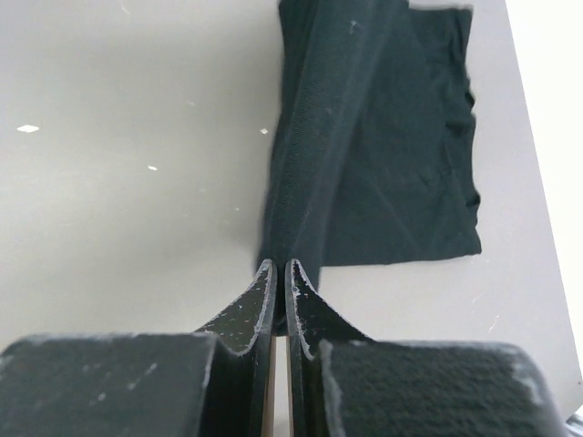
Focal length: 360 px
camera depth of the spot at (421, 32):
40 cm.
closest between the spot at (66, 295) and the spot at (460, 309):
The spot at (66, 295).
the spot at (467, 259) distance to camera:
44 cm.
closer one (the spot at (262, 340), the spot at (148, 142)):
The spot at (262, 340).
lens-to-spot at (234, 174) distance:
32 cm.
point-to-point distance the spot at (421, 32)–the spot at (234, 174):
28 cm.
